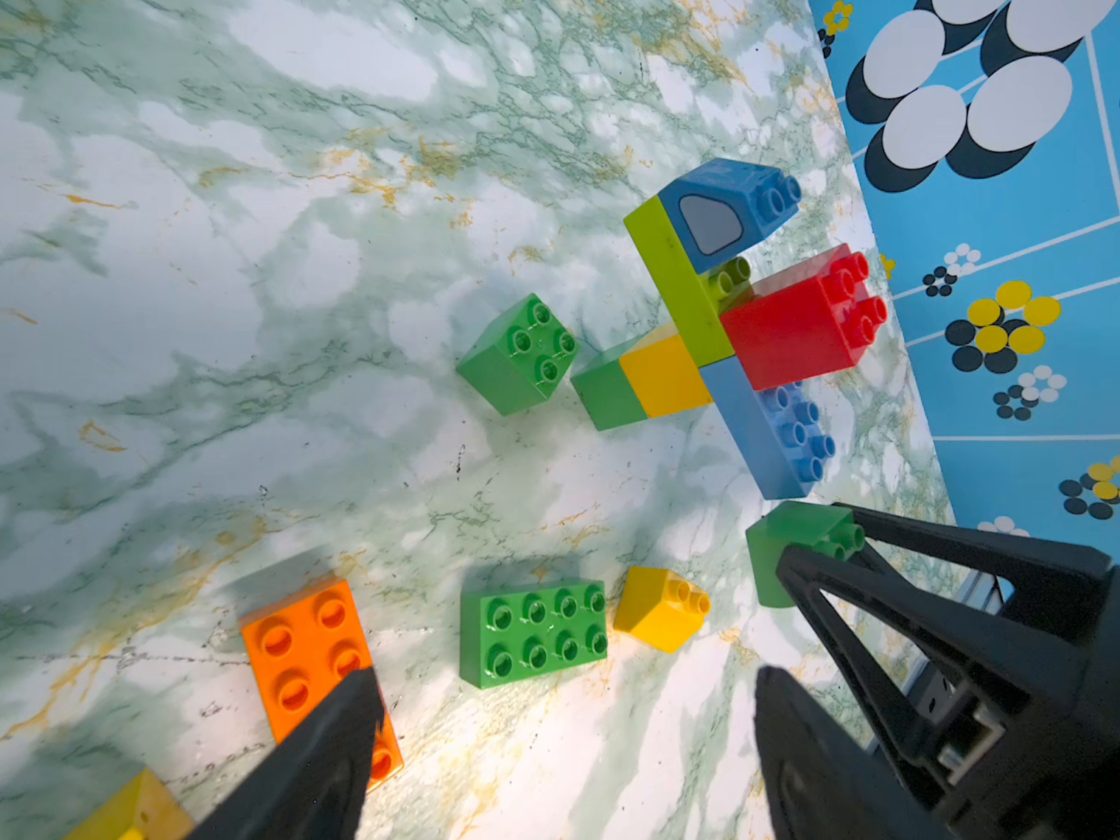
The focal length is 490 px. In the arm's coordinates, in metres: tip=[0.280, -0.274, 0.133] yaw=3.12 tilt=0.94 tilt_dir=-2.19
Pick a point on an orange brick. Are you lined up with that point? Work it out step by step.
Orange brick: pixel (306, 642)
Spot straight below the gripper: (368, 629)
Error right in the picture ~ -0.025 m
Error up in the picture ~ -0.001 m
Picture right, in the arm's axes = (cos(yaw), sin(yaw)) = (cos(3.12), sin(3.12)) = (-1.000, 0.022)
Picture up, in the arm's axes = (-sin(yaw), cos(yaw)) = (-0.022, -1.000)
Move = error right * picture right + error up * picture up = -0.025 * (-1.000, 0.022) + (-0.001) * (-0.022, -1.000) = (0.025, 0.000) m
Target = tip + move = (0.280, -0.274) + (0.025, 0.000) = (0.305, -0.274) m
Distance to move = sqrt(0.025**2 + 0.000**2) = 0.025 m
Lined up (within 0.02 m)? 0.025 >= 0.02, so no
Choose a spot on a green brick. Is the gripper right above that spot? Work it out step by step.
Green brick: pixel (531, 631)
Spot straight below the gripper: (368, 629)
Error right in the picture ~ 0.060 m
Error up in the picture ~ -0.004 m
Picture right, in the arm's axes = (cos(yaw), sin(yaw)) = (cos(3.12), sin(3.12)) = (-1.000, 0.022)
Picture up, in the arm's axes = (-sin(yaw), cos(yaw)) = (-0.022, -1.000)
Move = error right * picture right + error up * picture up = 0.060 * (-1.000, 0.022) + (-0.004) * (-0.022, -1.000) = (-0.060, 0.005) m
Target = tip + move = (0.280, -0.274) + (-0.060, 0.005) = (0.220, -0.269) m
Distance to move = sqrt((-0.060)**2 + 0.005**2) = 0.060 m
Lined up (within 0.02 m)? 0.060 >= 0.02, so no
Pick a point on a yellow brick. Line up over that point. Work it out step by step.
Yellow brick: pixel (664, 609)
Spot straight below the gripper: (368, 629)
Error right in the picture ~ 0.131 m
Error up in the picture ~ 0.001 m
Picture right, in the arm's axes = (cos(yaw), sin(yaw)) = (cos(3.12), sin(3.12)) = (-1.000, 0.022)
Picture up, in the arm's axes = (-sin(yaw), cos(yaw)) = (-0.022, -1.000)
Move = error right * picture right + error up * picture up = 0.131 * (-1.000, 0.022) + 0.001 * (-0.022, -1.000) = (-0.131, 0.002) m
Target = tip + move = (0.280, -0.274) + (-0.131, 0.002) = (0.149, -0.272) m
Distance to move = sqrt((-0.131)**2 + 0.002**2) = 0.131 m
Lined up before moving (within 0.02 m)? 0.131 >= 0.02, so no
